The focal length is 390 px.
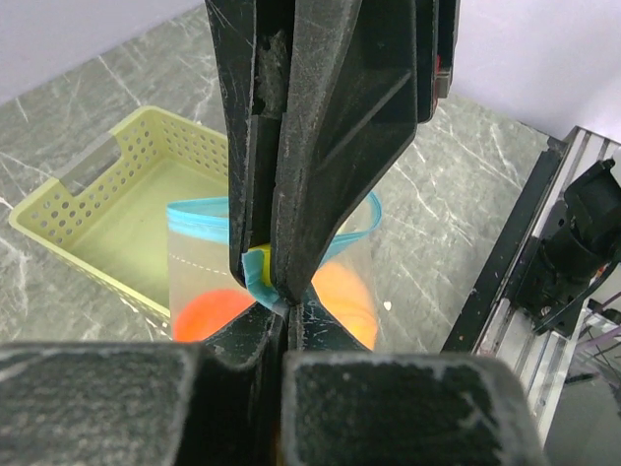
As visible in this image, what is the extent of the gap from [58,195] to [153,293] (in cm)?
14.4

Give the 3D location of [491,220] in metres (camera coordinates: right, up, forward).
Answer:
(0.245, 0.017, 0.519)

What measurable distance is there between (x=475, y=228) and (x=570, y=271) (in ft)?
0.385

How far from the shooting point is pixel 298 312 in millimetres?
102

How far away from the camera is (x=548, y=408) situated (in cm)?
38.4

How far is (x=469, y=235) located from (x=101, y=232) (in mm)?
461

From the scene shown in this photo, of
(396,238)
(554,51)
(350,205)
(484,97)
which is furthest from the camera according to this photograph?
(484,97)

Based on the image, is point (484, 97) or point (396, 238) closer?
point (396, 238)

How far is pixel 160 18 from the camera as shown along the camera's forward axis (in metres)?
0.723

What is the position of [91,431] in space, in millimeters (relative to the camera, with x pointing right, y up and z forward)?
(-17, -15, 29)

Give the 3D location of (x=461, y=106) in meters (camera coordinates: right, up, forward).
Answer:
(0.257, 0.215, 0.654)

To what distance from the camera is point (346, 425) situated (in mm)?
31

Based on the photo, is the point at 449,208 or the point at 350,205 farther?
the point at 449,208

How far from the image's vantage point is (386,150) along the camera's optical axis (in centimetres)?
13.0

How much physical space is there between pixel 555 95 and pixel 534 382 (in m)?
0.477

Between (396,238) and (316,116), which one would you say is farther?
(396,238)

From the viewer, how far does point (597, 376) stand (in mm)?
830

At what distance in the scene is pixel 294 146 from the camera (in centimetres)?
9.4

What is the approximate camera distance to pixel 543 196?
557 mm

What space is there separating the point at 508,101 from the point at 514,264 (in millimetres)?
345

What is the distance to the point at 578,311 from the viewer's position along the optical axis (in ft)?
1.442

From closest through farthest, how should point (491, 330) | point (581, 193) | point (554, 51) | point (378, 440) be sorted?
point (378, 440)
point (581, 193)
point (491, 330)
point (554, 51)
